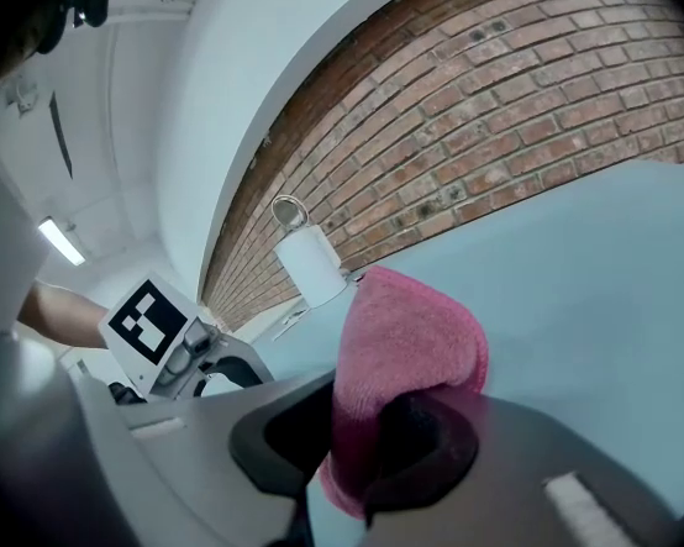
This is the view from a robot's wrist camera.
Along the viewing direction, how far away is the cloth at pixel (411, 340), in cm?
8.3 cm

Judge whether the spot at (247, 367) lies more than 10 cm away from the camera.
yep

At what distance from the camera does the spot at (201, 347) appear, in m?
0.162 m

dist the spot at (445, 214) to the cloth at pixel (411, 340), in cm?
49.2 cm

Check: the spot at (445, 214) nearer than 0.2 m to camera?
nope

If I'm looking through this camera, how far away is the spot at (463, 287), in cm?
20.8 cm

